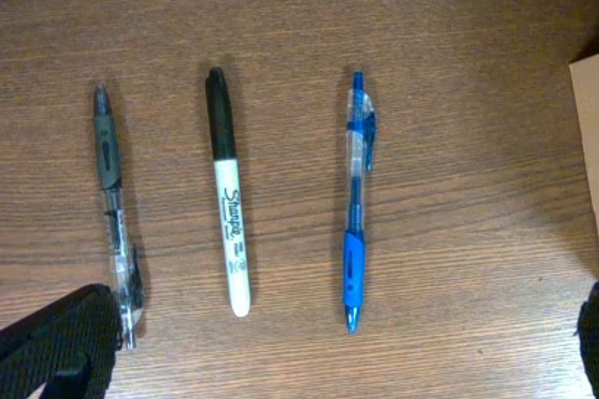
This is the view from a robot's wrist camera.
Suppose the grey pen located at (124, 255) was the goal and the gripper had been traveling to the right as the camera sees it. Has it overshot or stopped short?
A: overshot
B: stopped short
A
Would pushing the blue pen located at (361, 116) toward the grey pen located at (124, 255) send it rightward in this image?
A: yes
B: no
B
